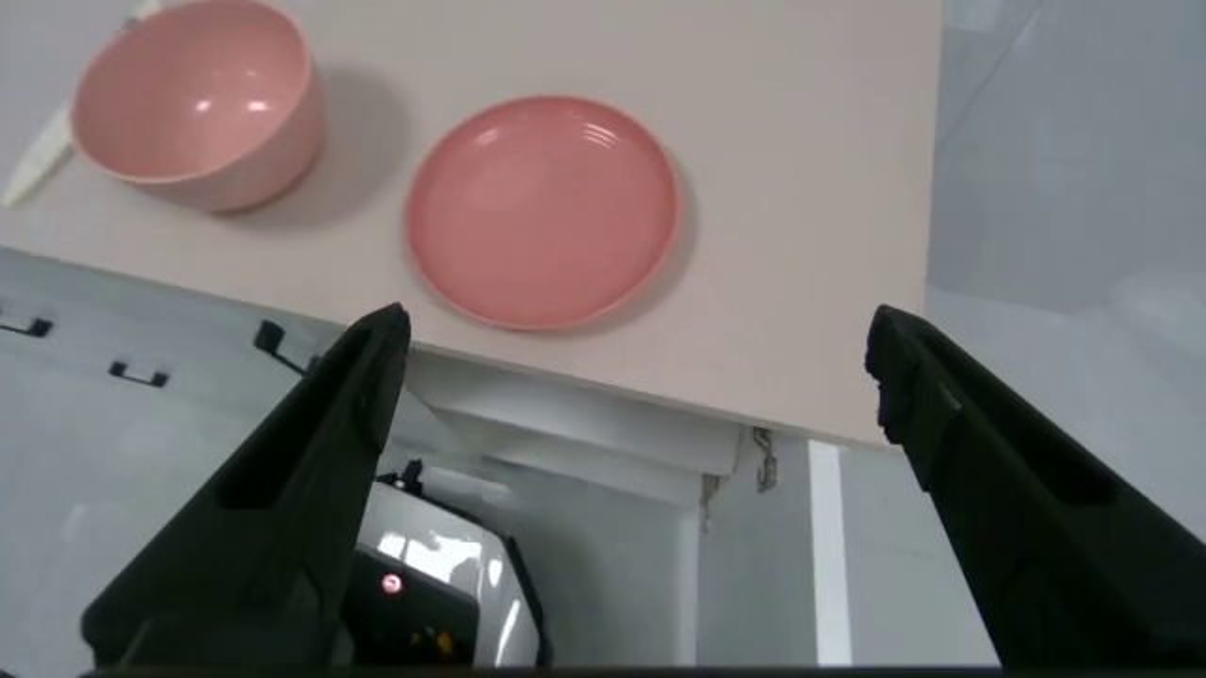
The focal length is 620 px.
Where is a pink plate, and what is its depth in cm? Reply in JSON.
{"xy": [541, 208], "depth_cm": 40.8}
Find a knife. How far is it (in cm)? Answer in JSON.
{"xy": [48, 151], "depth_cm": 44.5}
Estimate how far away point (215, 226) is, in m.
0.415
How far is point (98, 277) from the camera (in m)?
0.415
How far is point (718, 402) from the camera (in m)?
0.346
